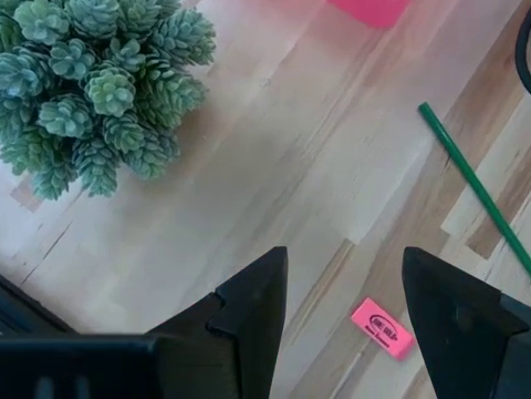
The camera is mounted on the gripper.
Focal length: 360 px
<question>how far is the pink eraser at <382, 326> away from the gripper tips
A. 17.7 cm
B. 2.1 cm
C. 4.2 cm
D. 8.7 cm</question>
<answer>A</answer>
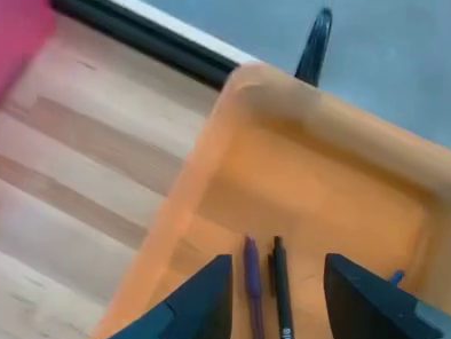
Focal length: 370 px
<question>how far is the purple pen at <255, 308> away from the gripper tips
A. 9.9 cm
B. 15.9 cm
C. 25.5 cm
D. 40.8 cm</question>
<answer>B</answer>
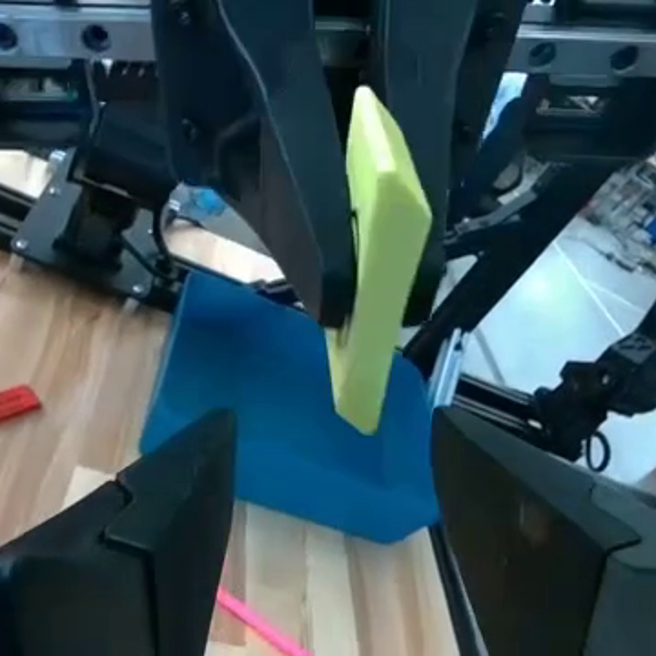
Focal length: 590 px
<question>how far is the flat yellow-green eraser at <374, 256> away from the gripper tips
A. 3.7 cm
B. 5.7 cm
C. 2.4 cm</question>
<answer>A</answer>
